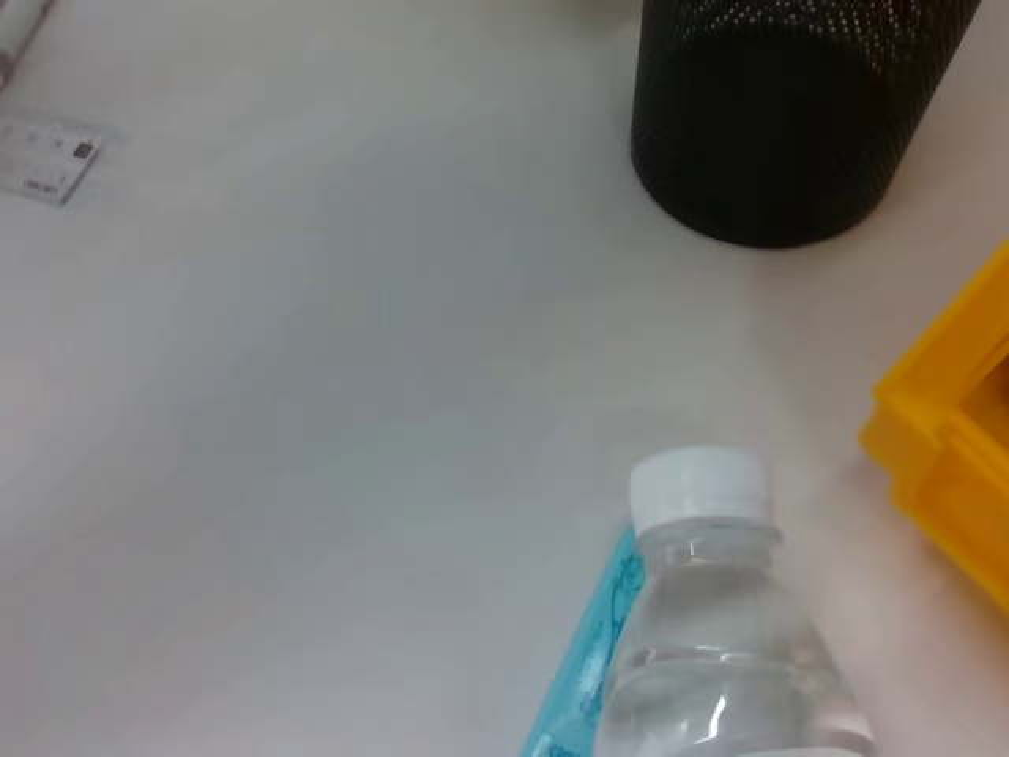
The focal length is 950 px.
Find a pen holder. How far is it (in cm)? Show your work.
Position in the image: (789, 111)
Endpoints: (632, 124), (918, 124)
Apparent span = 918 − 632 = 286 px
True span ≈ 7.5 cm
Depth = focal length × true span / apparent span = 950 × 7.5 / 286 = 24.9 cm
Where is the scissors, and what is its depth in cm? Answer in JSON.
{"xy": [590, 645], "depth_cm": 22.6}
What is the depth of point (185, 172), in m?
0.298
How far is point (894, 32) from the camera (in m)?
0.205
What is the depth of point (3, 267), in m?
0.285
